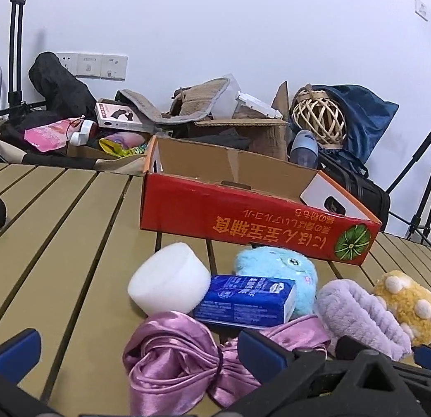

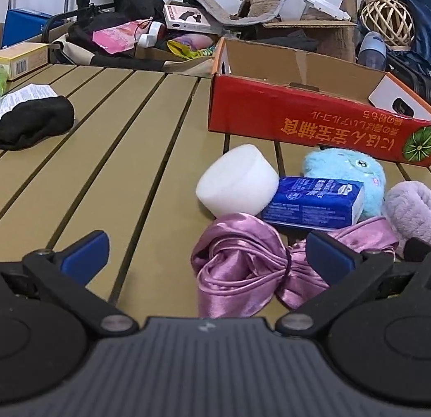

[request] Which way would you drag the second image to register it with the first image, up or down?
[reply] Down.
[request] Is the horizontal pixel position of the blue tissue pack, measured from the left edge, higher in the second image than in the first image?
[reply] Yes.
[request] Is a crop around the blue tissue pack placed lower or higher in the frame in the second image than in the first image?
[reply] Higher.
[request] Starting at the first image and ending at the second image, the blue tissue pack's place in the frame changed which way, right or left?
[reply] Right.
